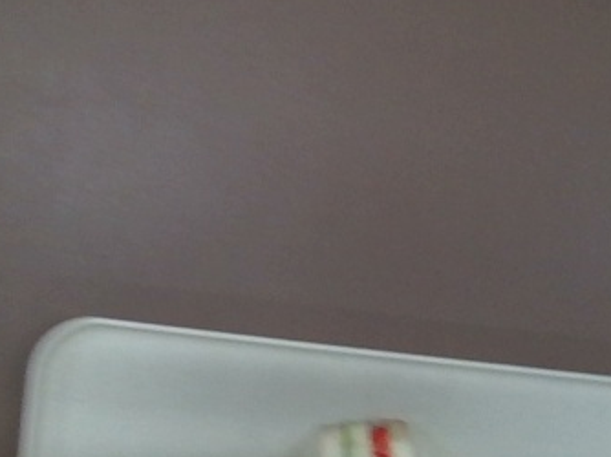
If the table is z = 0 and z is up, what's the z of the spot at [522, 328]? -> 0.0 cm
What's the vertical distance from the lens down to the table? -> 39.6 cm
